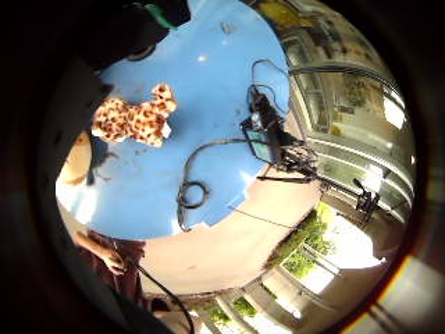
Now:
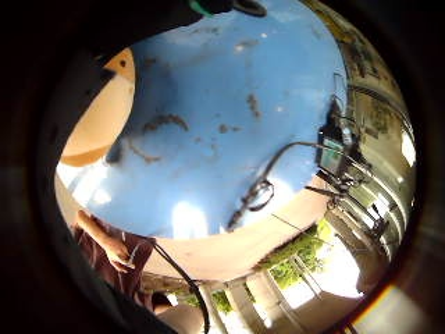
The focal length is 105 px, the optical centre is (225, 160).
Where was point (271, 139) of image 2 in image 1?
[182, 149]
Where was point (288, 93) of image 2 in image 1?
[187, 108]
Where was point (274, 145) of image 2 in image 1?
[187, 152]
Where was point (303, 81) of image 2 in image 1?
[206, 88]
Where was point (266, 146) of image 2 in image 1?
[179, 156]
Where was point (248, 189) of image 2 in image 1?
[178, 192]
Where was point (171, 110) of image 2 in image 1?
[110, 151]
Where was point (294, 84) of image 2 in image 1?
[192, 96]
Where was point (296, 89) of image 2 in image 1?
[197, 100]
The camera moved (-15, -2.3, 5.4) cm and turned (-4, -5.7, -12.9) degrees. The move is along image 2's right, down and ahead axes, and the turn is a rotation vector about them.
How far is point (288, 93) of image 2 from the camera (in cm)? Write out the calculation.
Match in image 1: (187, 108)
Lens distortion: too large to triangulate
Depth by eye ≈ 15.3 cm
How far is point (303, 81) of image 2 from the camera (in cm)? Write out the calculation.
Match in image 1: (206, 88)
Lens distortion: too large to triangulate
Depth by eye ≈ 15.2 cm
